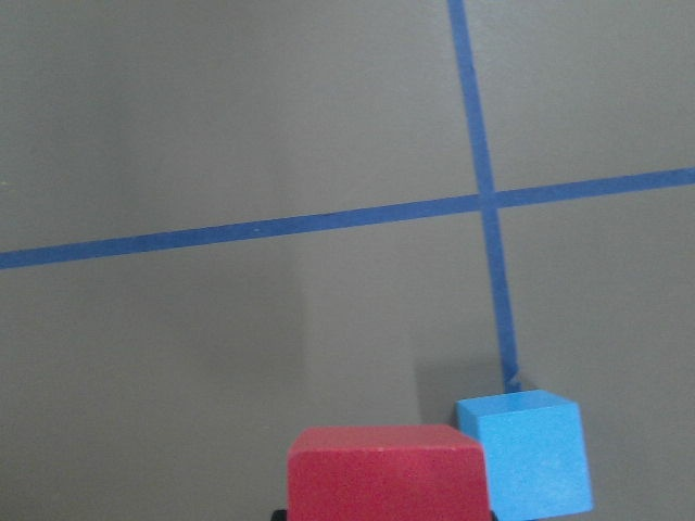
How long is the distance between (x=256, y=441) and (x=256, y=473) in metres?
0.018

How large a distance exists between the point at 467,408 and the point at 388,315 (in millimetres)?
66

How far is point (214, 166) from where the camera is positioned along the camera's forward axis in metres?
0.301

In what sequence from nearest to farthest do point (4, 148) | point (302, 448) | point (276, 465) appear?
point (302, 448) → point (276, 465) → point (4, 148)

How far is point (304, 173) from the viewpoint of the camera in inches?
11.79

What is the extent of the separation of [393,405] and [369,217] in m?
0.109

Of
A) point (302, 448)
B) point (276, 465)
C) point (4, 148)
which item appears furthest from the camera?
point (4, 148)

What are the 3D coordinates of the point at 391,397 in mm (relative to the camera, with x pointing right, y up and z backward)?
(25, -76, -285)

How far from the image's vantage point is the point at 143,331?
0.953 ft

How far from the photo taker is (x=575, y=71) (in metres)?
0.304

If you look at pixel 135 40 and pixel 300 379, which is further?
pixel 135 40

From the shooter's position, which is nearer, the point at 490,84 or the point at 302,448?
the point at 302,448

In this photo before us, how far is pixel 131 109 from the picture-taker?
12.01 inches

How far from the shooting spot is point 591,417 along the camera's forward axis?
11.14 inches

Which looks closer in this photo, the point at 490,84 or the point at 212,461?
the point at 212,461

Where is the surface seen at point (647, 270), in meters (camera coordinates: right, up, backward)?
(0.174, -0.005, -0.291)

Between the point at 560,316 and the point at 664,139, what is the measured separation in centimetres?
12.4

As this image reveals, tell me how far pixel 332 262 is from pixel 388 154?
0.237ft

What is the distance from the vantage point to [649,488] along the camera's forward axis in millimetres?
278

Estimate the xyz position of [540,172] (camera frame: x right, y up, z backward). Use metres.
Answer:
(0.114, 0.054, -0.298)

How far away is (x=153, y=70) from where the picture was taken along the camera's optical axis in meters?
0.307

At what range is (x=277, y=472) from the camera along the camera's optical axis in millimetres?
281

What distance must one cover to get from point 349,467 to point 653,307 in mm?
235
